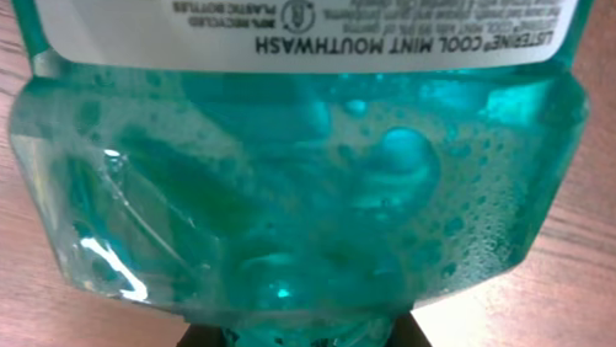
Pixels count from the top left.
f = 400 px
<question>Ranking pixel column 110, row 331 and pixel column 603, row 255 by distance from the camera, which comes out farther?</question>
<answer>Pixel column 110, row 331 lies farther out.</answer>
<question>What's the z-distance of pixel column 41, row 340 from the camera (centimeters)?</question>
<answer>Roughly 26.6 cm.</answer>
<question>Is the distance from the camera to pixel column 263, row 235 smaller than the distance from the camera to pixel column 547, row 313? Answer yes or no.</question>
<answer>Yes</answer>
